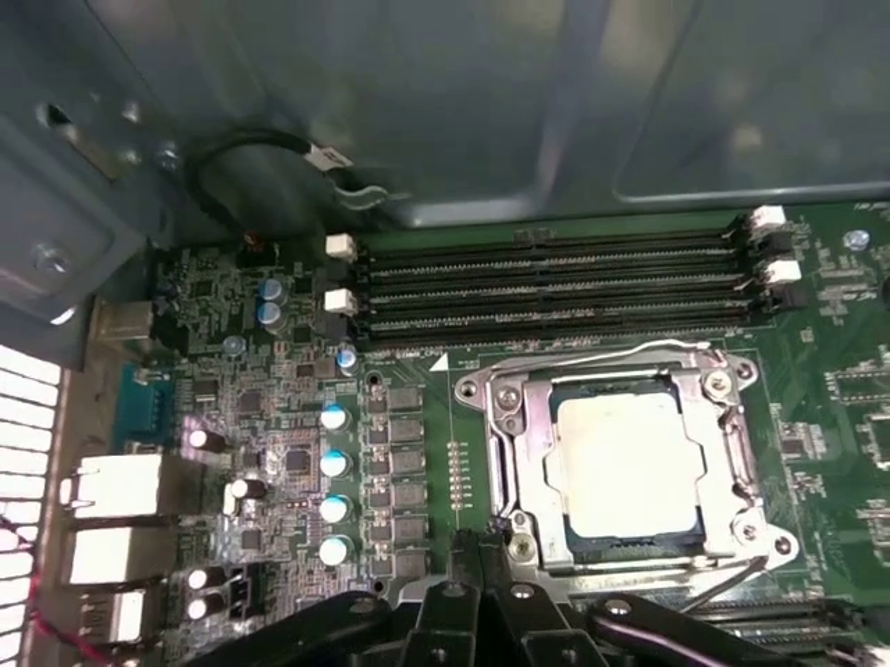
Query: Do you know how wide the cpu is? In inches, please. Format: JSON
Result: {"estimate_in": 2.0}
Query: What's the distance between the cpu @ (619, 464) and the green motherboard @ (419, 416)? In inches, please. Format: JSON
Result: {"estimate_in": 2.6}
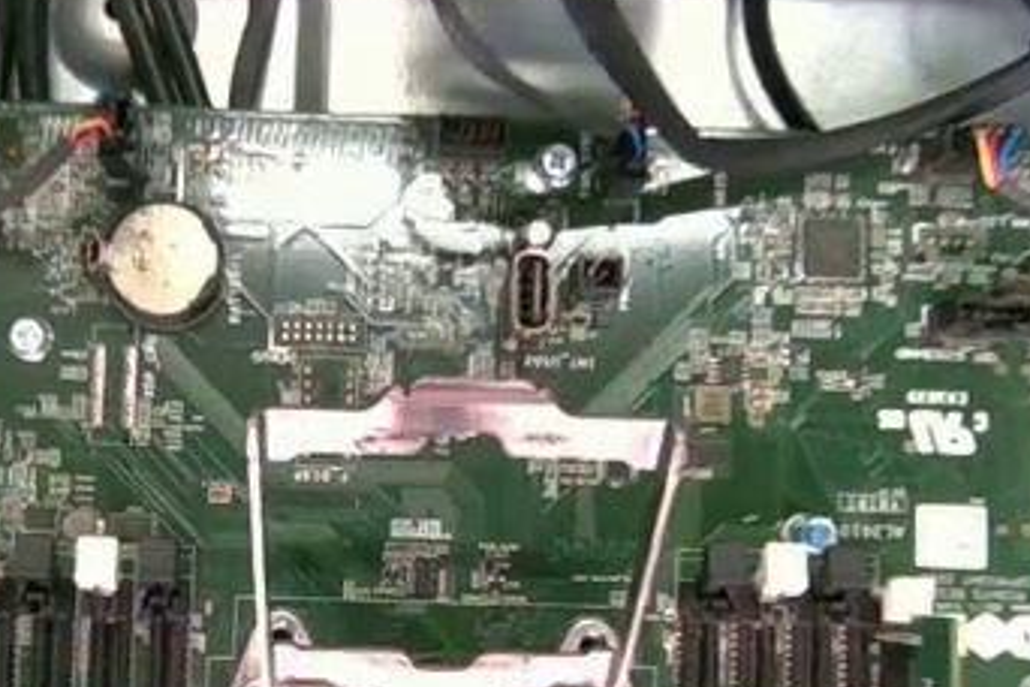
Query: Do you know how wide the coin battery is? In inches, please. Format: JSON
Result: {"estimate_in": 0.9}
Query: What's the distance between the coin battery @ (158, 260) and the thin retention lever @ (646, 592)? In inches, please. Format: JSON
Result: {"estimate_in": 4.1}
